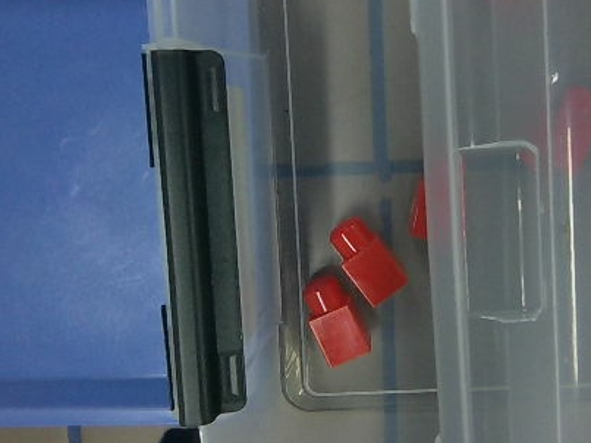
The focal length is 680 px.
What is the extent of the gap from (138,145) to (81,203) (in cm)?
5.9

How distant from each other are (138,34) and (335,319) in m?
0.237

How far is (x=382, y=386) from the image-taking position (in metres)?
0.502

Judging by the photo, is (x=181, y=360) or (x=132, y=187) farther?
(x=132, y=187)

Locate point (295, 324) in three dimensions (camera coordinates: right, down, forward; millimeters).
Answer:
(0, 75, 499)

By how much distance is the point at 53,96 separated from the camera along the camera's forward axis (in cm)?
48.8

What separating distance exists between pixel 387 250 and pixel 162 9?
23.2 centimetres

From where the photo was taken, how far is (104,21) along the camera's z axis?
47.6 centimetres

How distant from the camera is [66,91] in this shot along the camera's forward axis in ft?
1.597

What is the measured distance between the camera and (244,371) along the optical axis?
334mm

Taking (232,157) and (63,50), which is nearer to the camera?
(232,157)

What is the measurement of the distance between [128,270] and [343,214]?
16.1 centimetres

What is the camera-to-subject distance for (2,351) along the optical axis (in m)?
0.524

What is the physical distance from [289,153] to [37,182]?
18.1 cm

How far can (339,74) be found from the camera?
467 millimetres

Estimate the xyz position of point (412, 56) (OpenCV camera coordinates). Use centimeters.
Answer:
(8.1, -11.4, 46.1)

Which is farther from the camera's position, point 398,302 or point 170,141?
point 398,302

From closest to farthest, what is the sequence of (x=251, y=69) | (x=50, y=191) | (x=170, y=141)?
(x=170, y=141), (x=251, y=69), (x=50, y=191)

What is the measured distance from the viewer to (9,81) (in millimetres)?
489

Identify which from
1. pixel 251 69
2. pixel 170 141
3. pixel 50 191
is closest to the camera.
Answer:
pixel 170 141

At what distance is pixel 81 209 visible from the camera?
19.69 inches

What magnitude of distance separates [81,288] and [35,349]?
0.059 meters

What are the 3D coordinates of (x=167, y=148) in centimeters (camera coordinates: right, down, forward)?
(-5.7, -3.3, 31.0)
